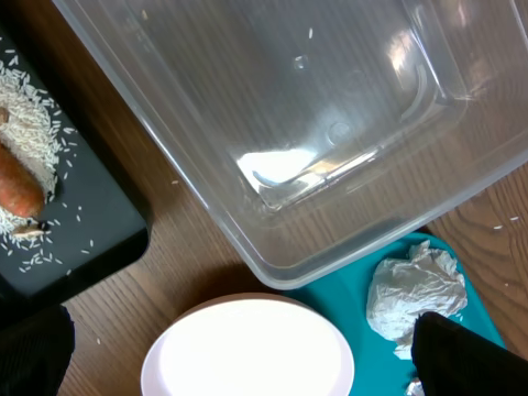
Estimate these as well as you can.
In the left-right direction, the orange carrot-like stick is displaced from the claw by 173 millimeters to the left.
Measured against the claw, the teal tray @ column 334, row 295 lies right.
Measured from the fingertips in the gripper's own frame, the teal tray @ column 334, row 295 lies 82 millimeters to the right, 147 millimeters down and 180 millimeters forward.
